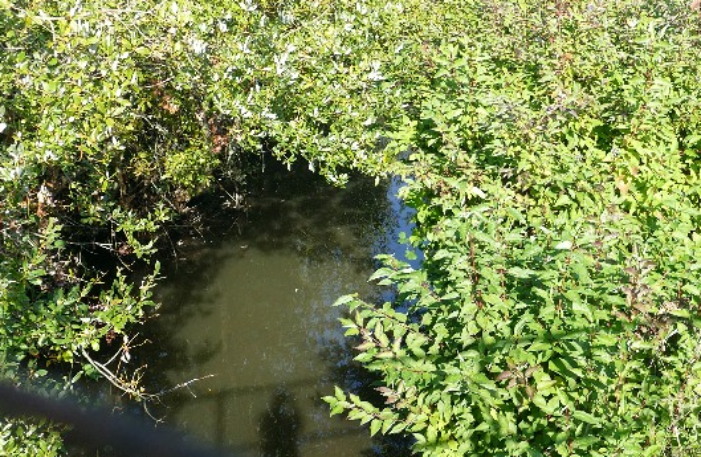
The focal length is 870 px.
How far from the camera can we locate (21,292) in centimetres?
656

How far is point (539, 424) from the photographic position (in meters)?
5.08

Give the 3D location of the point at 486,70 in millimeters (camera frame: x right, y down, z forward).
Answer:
(1469, -1682, 9187)

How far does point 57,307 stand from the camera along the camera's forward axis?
656cm

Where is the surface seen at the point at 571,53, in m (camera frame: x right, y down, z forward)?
(2.37, -1.87, 9.06)

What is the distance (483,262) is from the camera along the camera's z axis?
18.5 feet

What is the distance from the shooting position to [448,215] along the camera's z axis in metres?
7.45

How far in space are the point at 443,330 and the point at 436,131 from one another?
351 cm

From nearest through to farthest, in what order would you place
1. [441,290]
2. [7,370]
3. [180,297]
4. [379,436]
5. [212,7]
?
1. [7,370]
2. [441,290]
3. [212,7]
4. [379,436]
5. [180,297]

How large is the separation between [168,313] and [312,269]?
1874 mm

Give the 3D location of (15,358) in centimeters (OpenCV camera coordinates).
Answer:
(-219, 87, 622)

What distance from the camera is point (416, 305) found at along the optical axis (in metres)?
6.07

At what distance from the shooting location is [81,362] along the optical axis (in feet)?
29.0

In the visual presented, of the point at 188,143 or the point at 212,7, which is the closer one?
the point at 212,7

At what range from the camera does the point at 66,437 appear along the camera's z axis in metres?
5.98

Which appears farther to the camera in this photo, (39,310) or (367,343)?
(39,310)

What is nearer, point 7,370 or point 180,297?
point 7,370

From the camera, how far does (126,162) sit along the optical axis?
9585 millimetres

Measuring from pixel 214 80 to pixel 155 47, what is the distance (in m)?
0.61

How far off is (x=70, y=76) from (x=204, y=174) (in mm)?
3251

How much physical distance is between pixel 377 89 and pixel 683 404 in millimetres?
4213

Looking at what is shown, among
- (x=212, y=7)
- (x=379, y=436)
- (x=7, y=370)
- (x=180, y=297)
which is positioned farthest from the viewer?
(x=180, y=297)

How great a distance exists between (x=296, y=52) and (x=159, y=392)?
3.95m
